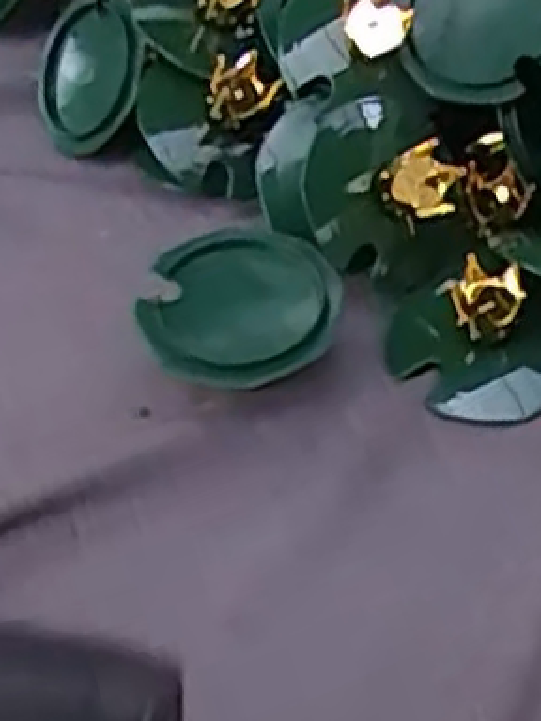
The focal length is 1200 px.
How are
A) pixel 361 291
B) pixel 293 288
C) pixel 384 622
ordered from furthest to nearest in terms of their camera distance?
pixel 361 291, pixel 293 288, pixel 384 622

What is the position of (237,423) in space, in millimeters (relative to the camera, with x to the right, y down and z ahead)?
(-12, 23, 438)

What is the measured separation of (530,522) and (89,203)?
234mm

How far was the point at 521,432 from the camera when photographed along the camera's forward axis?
44.6 cm

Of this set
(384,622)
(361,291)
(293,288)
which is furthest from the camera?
(361,291)

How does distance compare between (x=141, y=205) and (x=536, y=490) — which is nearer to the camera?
(x=536, y=490)

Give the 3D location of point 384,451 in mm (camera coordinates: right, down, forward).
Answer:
(41, 33, 437)

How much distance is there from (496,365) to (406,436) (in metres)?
0.06

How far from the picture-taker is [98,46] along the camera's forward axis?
0.56 meters

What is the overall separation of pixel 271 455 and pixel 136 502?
5.0cm

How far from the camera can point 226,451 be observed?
1.412ft

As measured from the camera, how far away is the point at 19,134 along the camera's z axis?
1.829 ft

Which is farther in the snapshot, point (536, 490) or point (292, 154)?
point (292, 154)

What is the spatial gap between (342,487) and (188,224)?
0.15 m

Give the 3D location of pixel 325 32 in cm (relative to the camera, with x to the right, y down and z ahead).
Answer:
(2.6, -15.1, 54.9)

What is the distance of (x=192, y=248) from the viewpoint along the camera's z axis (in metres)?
0.47

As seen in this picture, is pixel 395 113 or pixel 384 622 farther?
pixel 395 113

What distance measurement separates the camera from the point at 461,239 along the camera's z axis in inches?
19.42

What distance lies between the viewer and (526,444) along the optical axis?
0.44 m

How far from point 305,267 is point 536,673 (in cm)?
16.8

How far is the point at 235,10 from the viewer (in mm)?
524

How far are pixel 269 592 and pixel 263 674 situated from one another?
0.089 feet

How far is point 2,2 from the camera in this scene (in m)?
0.62
